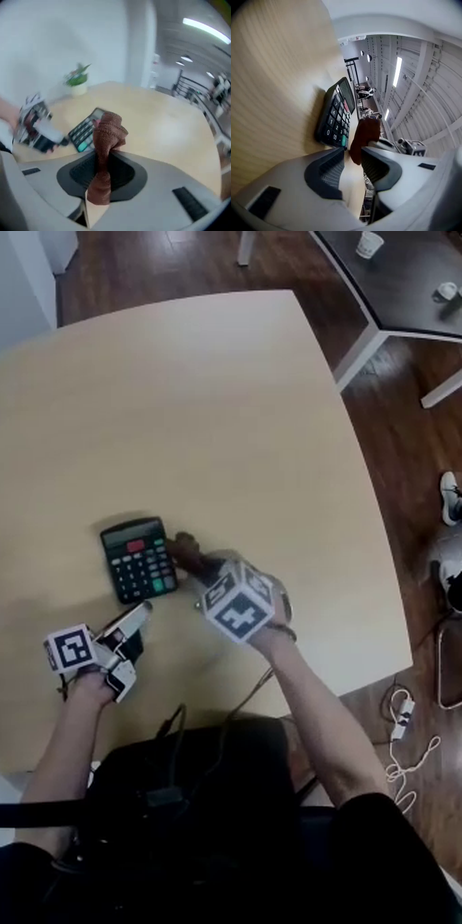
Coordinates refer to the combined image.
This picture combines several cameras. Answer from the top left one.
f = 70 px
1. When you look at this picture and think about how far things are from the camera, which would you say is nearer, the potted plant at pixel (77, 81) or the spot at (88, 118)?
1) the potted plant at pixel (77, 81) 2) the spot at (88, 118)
2) the spot at (88, 118)
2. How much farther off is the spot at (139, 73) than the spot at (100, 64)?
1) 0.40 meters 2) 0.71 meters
1) 0.40 meters
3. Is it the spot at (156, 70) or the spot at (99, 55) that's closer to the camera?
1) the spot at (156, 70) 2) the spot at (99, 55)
2) the spot at (99, 55)
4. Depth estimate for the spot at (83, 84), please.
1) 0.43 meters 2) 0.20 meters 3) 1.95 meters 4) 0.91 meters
1) 0.43 meters
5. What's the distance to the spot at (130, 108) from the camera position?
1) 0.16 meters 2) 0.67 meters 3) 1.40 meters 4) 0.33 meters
4) 0.33 meters
